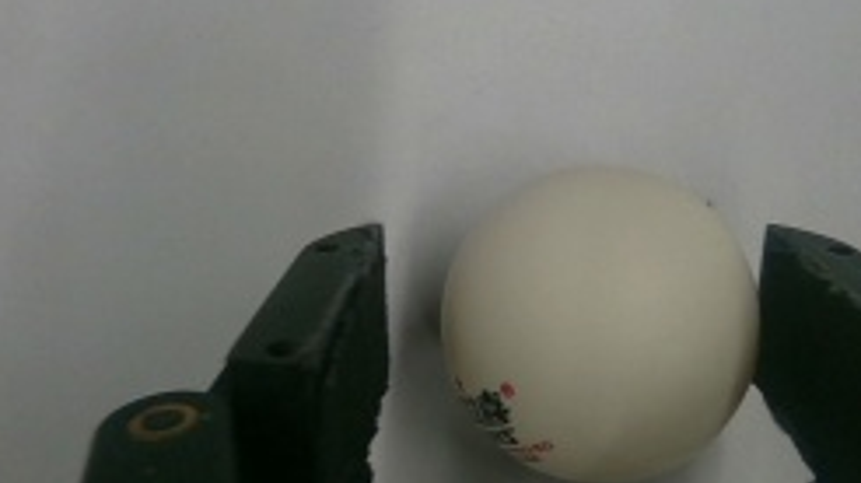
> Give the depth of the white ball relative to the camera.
84 mm
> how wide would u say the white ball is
35 mm
